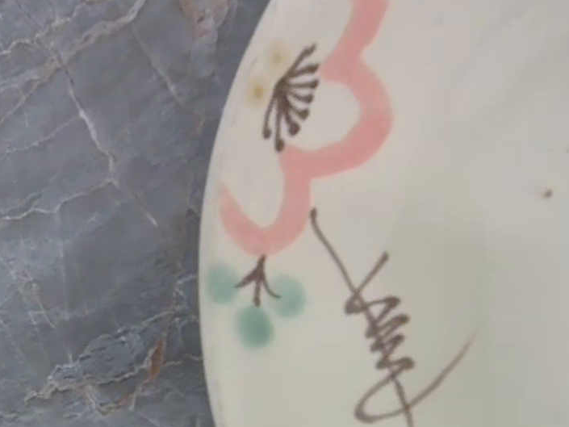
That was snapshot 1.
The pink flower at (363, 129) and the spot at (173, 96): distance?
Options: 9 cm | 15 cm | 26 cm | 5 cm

5 cm

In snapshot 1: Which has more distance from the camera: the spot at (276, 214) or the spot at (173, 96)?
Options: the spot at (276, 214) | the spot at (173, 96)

the spot at (173, 96)

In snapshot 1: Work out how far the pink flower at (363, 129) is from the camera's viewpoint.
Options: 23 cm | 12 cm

12 cm

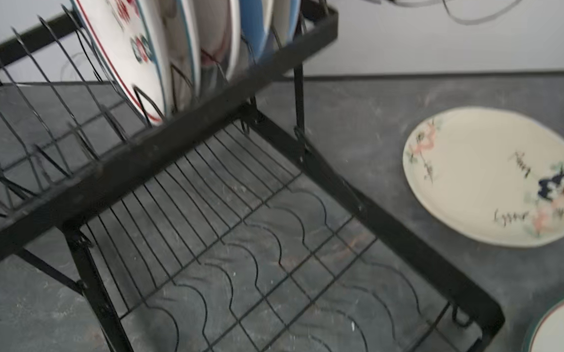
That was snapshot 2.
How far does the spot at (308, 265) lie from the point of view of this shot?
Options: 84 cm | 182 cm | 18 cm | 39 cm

39 cm

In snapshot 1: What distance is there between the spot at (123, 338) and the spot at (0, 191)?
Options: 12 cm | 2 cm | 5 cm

5 cm

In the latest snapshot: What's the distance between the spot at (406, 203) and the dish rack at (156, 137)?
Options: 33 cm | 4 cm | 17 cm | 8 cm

33 cm

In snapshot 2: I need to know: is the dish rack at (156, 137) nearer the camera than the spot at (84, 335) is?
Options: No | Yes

Yes

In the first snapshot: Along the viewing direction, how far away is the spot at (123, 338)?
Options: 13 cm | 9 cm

13 cm

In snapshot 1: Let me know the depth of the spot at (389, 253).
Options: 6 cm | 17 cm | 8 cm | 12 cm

12 cm

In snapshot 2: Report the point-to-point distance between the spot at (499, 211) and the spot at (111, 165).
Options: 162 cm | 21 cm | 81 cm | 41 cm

41 cm

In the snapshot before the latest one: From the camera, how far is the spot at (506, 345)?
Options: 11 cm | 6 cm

11 cm

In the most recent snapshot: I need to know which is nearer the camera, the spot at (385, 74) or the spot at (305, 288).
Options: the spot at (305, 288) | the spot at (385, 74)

the spot at (305, 288)

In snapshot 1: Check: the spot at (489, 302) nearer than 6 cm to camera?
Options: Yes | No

No

